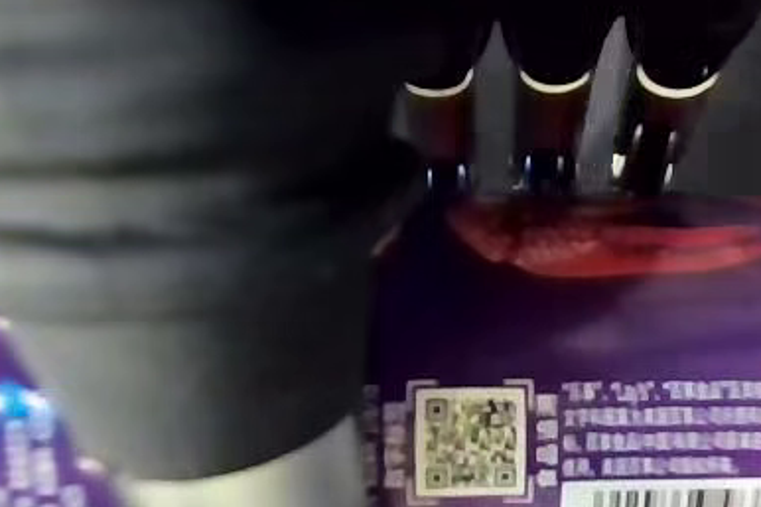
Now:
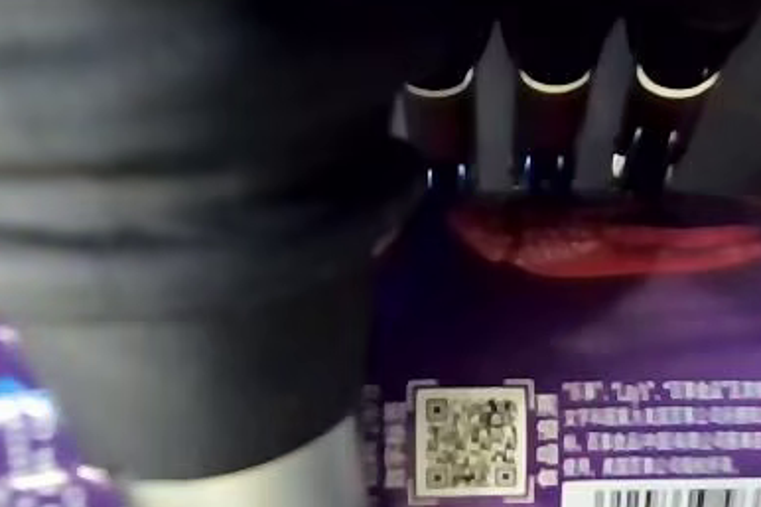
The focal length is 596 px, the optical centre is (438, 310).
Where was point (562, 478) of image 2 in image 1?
moved
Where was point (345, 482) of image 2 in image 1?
on the gripper
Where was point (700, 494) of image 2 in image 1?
moved
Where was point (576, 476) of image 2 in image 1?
moved
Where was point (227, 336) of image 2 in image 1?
on the gripper
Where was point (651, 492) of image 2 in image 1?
moved
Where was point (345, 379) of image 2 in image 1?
on the gripper
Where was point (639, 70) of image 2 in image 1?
on the gripper
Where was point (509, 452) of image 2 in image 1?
moved
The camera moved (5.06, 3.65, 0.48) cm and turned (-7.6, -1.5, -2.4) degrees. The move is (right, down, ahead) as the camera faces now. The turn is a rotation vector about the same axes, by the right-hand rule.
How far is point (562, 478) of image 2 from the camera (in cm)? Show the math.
In image 1: it moved, so can't triangulate
Depth ≈ 8.5 cm
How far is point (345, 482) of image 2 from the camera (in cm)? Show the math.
In image 1: it moves with the camera, so can't triangulate
Depth ≈ 7.1 cm
